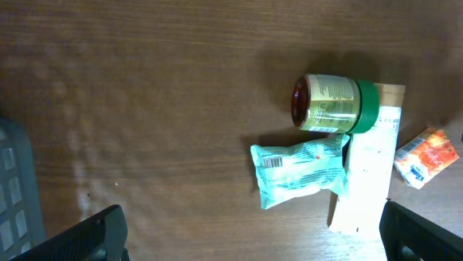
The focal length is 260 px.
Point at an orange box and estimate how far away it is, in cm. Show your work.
Pixel: (427, 156)
Edges: (401, 174), (448, 140)
Size in the image = √((448 - 401)² + (174 - 140)²) = 58 px
Physical size ≈ 7.9 cm
Distance from the camera = focal length · physical size / size in the image = 260 · 7.9 / 58 = 35.4 cm
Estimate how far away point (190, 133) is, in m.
0.333
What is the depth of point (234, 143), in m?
0.341
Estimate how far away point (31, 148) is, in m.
0.310
